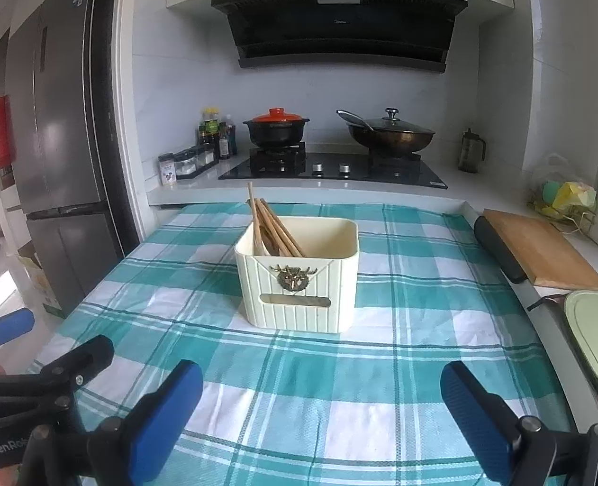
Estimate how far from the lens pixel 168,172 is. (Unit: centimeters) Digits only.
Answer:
94.1
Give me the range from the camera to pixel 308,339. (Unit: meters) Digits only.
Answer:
0.394
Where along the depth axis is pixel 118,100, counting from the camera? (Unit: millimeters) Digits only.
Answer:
710
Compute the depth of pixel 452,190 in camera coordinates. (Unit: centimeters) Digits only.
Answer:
82.0
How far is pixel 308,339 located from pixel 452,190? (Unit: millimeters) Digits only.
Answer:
705
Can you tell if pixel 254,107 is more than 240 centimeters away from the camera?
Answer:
Nope
